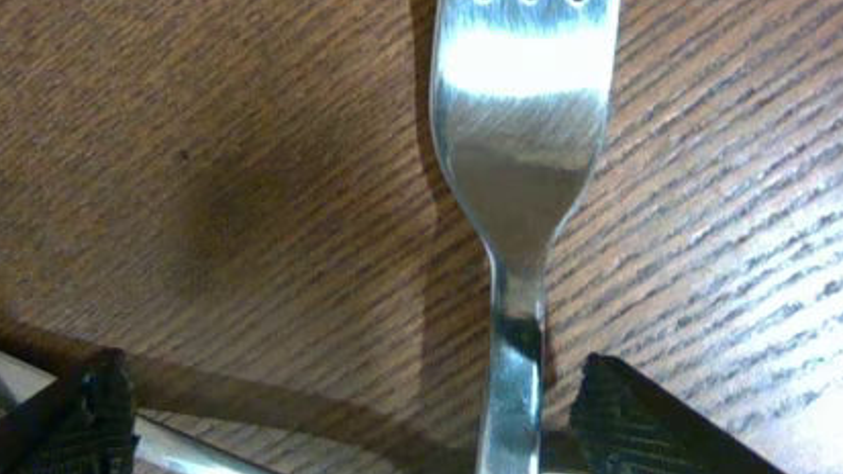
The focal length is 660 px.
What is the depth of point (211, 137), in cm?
10.7
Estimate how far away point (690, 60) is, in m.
0.10
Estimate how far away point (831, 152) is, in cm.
10.0
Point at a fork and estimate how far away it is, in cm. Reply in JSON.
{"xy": [525, 43], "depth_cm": 9.8}
